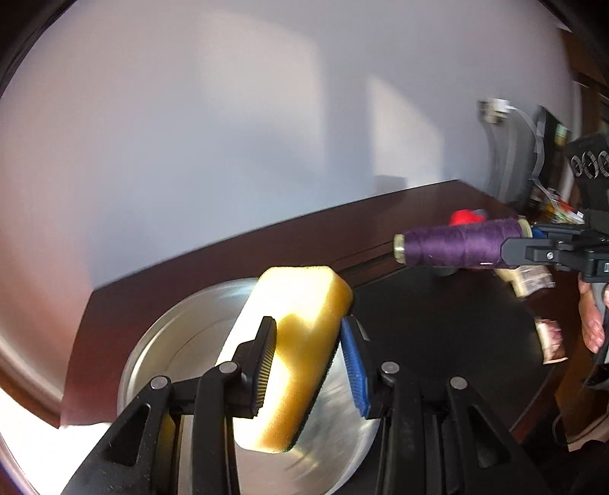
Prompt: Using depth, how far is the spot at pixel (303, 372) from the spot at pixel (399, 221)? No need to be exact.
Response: 433 mm

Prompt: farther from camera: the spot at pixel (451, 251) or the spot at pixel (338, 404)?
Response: the spot at pixel (338, 404)

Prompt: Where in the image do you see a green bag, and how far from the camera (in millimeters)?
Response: No green bag in view, so I can't say.

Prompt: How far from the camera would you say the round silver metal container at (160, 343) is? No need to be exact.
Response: 234 mm

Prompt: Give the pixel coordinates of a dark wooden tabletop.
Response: (228, 259)

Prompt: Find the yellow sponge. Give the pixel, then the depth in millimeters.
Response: (301, 324), 135 mm

